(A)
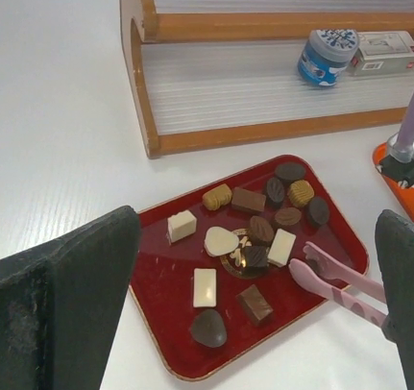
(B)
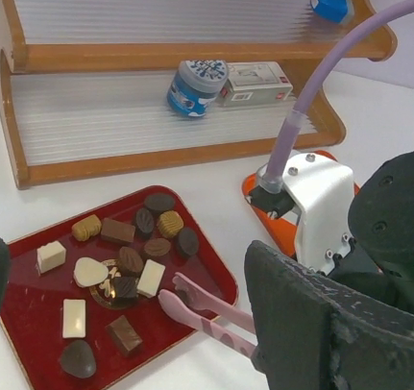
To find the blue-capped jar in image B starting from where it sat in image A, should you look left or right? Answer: Left
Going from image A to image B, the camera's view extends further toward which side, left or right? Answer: Right
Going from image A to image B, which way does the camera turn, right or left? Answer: Right
